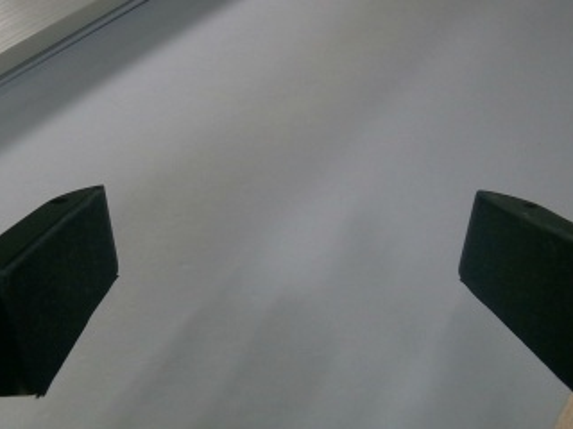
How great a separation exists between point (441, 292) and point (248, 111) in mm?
115

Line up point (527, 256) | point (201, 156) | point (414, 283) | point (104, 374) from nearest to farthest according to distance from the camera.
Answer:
point (527, 256)
point (104, 374)
point (414, 283)
point (201, 156)

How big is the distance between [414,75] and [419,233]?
9.2 cm

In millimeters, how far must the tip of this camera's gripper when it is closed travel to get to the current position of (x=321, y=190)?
54

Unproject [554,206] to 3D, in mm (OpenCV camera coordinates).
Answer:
(107, -3, 162)

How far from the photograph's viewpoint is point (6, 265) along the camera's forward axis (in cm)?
6.1

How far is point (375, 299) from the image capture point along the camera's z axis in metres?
0.139

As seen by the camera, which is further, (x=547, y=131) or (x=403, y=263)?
(x=547, y=131)

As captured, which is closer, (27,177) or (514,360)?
(514,360)

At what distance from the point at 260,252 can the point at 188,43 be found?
5.27 inches

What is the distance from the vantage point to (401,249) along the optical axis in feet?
0.492

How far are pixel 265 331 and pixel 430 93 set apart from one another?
0.140 meters

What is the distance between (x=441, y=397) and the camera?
123 mm

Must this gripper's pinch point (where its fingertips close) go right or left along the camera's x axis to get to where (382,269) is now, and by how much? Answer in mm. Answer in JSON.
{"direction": "right", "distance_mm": 32}

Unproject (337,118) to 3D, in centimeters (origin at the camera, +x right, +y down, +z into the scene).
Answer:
(2.4, -4.5, 18.4)

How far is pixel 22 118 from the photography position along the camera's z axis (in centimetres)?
18.0

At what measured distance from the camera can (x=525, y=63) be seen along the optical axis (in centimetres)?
20.8

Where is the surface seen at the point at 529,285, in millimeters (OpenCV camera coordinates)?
(47, 14, 78)

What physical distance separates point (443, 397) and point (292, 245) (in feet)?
0.228

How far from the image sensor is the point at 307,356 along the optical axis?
0.419 ft

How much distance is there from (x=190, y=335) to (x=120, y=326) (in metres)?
0.025

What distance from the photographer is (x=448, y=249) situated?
0.494 ft

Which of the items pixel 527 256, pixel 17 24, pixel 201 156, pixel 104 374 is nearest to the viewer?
pixel 527 256

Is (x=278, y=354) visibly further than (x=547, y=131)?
No

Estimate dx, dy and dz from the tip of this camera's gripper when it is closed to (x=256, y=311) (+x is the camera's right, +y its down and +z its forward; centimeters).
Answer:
(-1.3, 3.2, 2.3)

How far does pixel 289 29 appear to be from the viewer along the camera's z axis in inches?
8.61

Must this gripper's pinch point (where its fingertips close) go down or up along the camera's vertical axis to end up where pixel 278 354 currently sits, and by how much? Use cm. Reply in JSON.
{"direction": "down", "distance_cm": 4.4}
